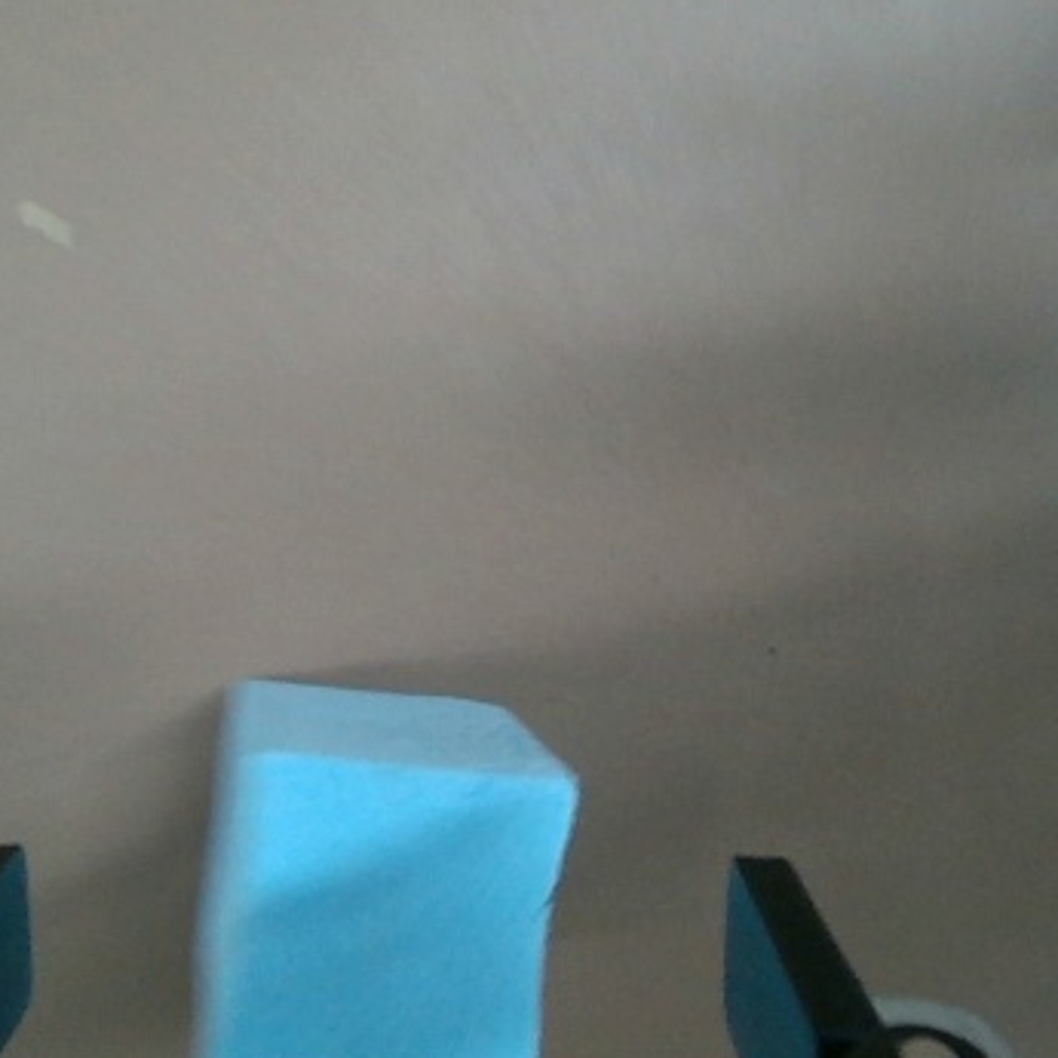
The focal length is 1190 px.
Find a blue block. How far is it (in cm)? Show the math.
Location: (394, 829)
Edge pixels: (208, 885), (546, 919)
Size in the image = √((546 - 208)² + (919 - 885)²) = 340 px
Physical size ≈ 5.7 cm
Distance = focal length × physical size / size in the image = 1190 × 5.7 / 340 = 19.9 cm
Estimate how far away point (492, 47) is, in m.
0.25
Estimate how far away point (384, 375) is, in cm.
24.9
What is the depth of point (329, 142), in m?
0.24
